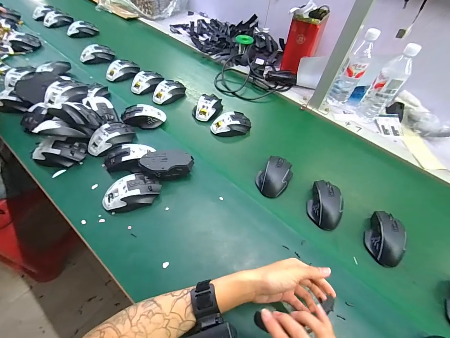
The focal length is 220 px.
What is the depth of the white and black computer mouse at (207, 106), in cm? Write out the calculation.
Edge pixels: (192, 109), (222, 109)
Real size ≈ 9.0 cm
Size in pixels = 222 − 192 = 30 px
Depth = focal length × real size / size in pixels = 220 × 9.0 / 30 = 66.0 cm
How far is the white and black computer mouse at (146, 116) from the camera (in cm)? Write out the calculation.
Edge pixels: (124, 110), (164, 122)
Real size ≈ 11.7 cm
Size in pixels = √((164 − 124)² + (122 − 110)²) = 42 px
Depth = focal length × real size / size in pixels = 220 × 11.7 / 42 = 61.3 cm
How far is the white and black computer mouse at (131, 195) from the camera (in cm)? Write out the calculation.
Edge pixels: (102, 201), (161, 185)
Real size ≈ 13.2 cm
Size in pixels = √((161 − 102)² + (201 − 185)²) = 61 px
Depth = focal length × real size / size in pixels = 220 × 13.2 / 61 = 47.6 cm
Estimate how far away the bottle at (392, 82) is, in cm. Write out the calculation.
Edge pixels: (415, 43), (362, 119)
Real size ≈ 26.4 cm
Size in pixels = √((415 − 362)² + (119 − 43)²) = 93 px
Depth = focal length × real size / size in pixels = 220 × 26.4 / 93 = 62.5 cm
